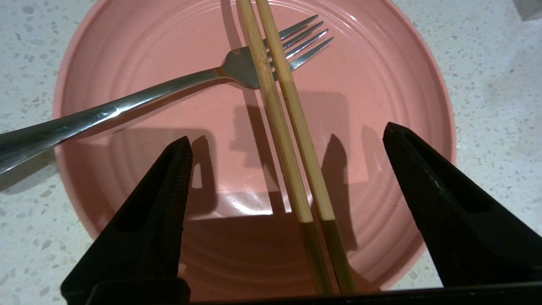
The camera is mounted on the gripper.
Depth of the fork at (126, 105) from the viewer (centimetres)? 12.8
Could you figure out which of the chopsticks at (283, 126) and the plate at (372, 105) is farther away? plate
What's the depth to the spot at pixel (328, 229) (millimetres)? 121
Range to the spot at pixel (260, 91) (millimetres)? 158
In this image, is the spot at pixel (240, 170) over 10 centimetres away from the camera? yes
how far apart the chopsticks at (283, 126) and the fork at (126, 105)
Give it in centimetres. 7.4
